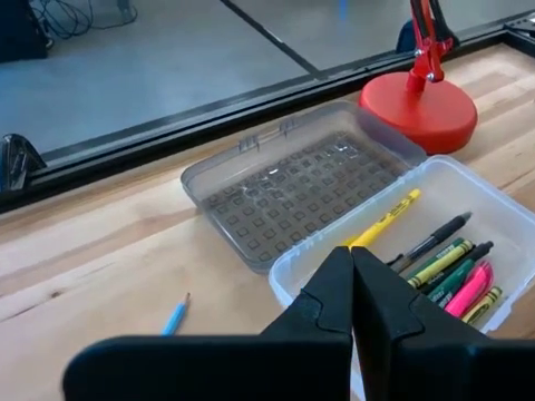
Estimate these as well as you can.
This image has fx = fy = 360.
How far forward must the end effector still travel before its fingertips draw even with the pink marker @ (466, 292)?
[a] 27.1 cm
[b] 14.6 cm
[b] 14.6 cm
Is the pink marker @ (466, 292) left or right of the robot hand?
[a] left
[b] right
[b] right
